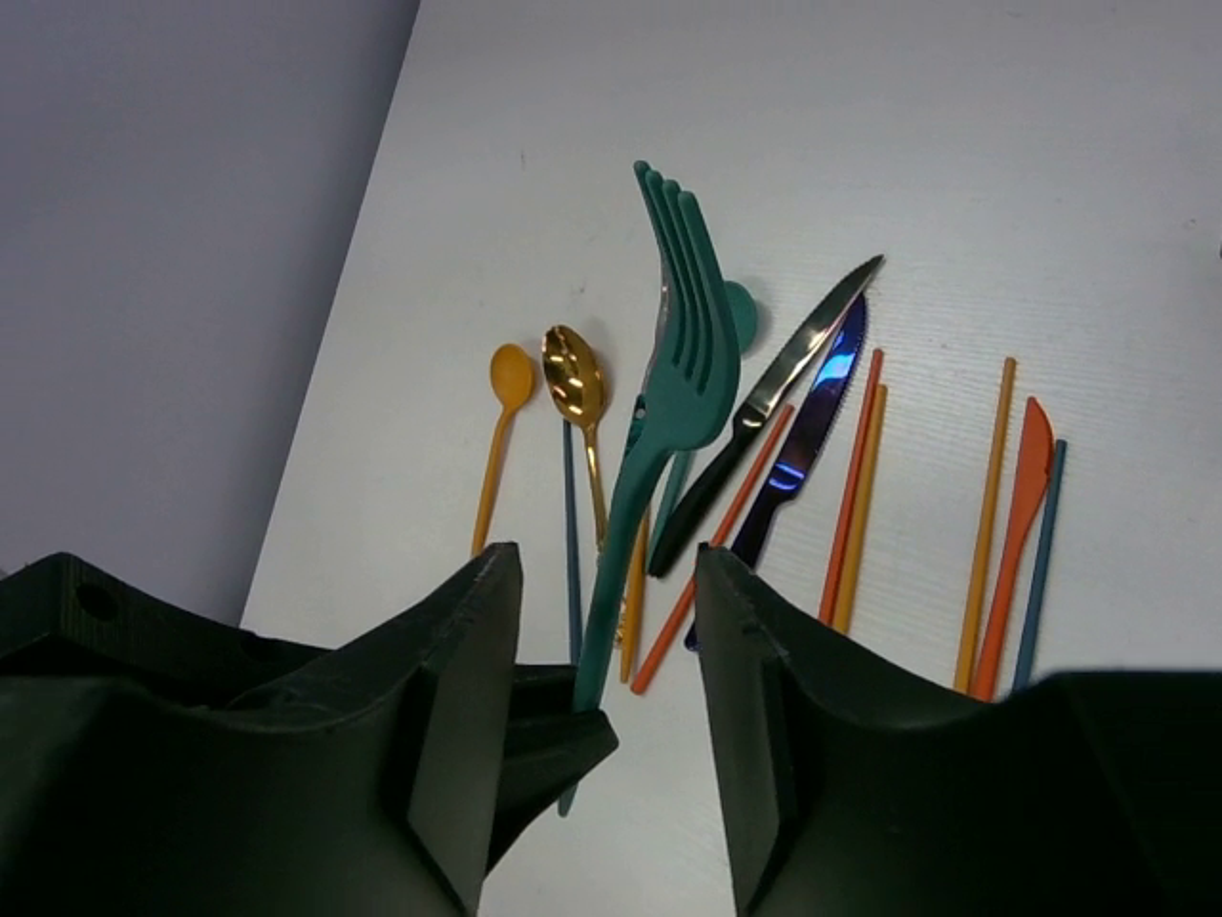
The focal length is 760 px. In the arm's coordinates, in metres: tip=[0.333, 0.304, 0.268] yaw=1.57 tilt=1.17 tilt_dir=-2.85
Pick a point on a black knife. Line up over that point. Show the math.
Black knife: pixel (821, 325)
Spot straight below the gripper: (635, 564)
Offset right in the picture ≈ -0.038 m, after correcting for the viewing angle (in raw pixels, the point is right of the landing spot)
Offset up in the picture ≈ 0.147 m
Picture right, in the arm's axes = (cos(yaw), sin(yaw)) = (cos(1.57), sin(1.57)) = (0.001, 1.000)
Picture up, in the arm's axes = (-sin(yaw), cos(yaw)) = (-1.000, 0.001)
Move = offset right · picture right + offset up · picture up = -0.038 · (0.001, 1.000) + 0.147 · (-1.000, 0.001) = (-0.147, -0.038) m
Target = tip + move = (0.333, 0.304) + (-0.147, -0.038) = (0.186, 0.266) m
Length of the move = √((-0.147)² + (-0.038)²) = 0.152 m
Lined up before the move (within 0.02 m)? 0.152 ≥ 0.02, so no
